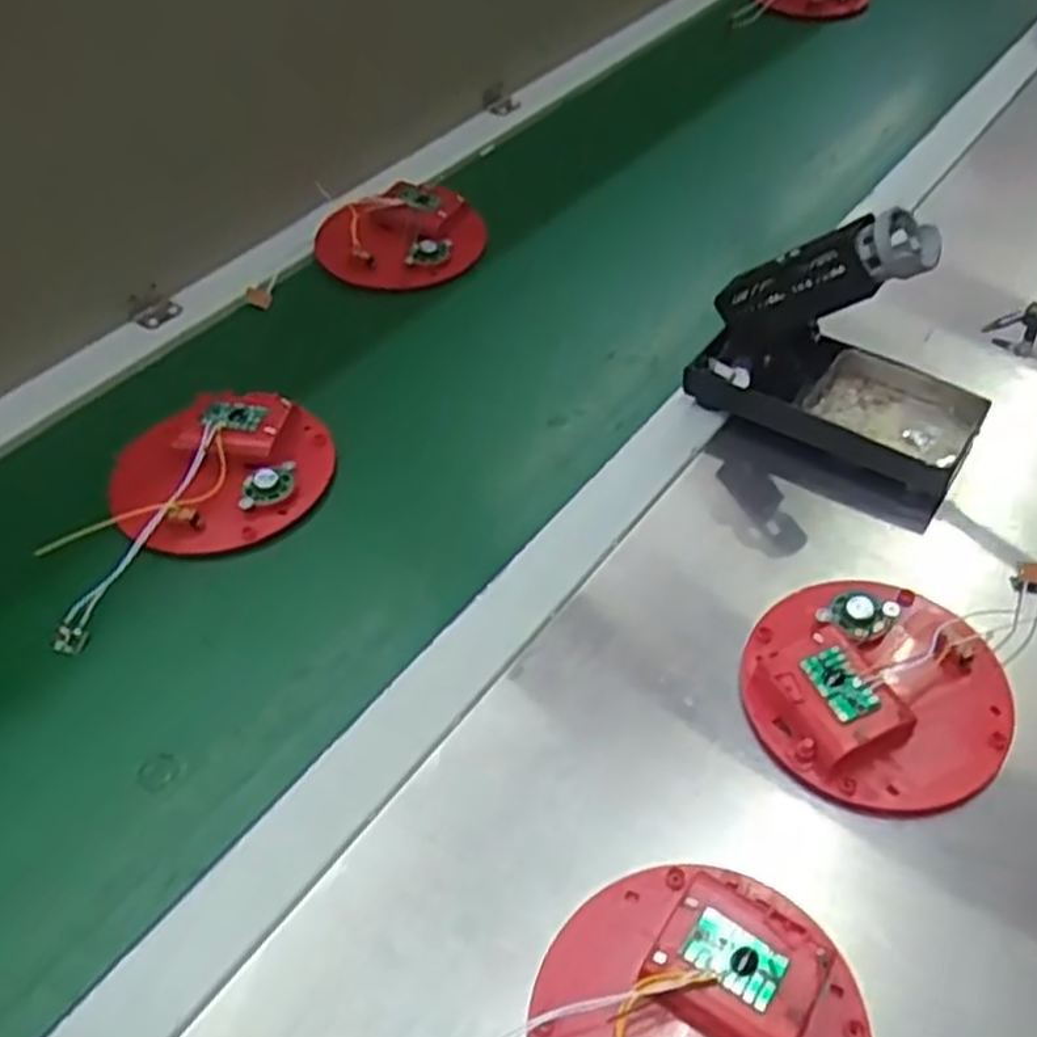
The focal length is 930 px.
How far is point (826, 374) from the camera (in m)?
0.486
